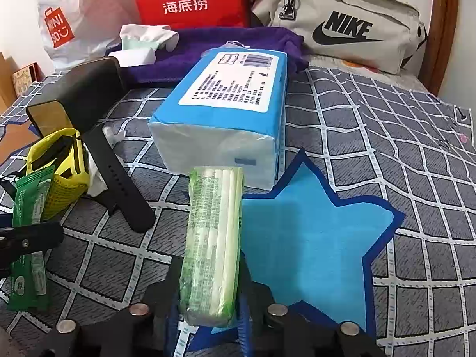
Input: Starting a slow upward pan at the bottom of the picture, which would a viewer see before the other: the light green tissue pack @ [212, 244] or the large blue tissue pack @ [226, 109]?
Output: the light green tissue pack
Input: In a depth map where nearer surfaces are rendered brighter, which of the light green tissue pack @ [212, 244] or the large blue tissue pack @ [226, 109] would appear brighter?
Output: the light green tissue pack
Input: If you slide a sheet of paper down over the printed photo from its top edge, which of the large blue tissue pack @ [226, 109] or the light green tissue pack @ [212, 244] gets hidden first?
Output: the large blue tissue pack
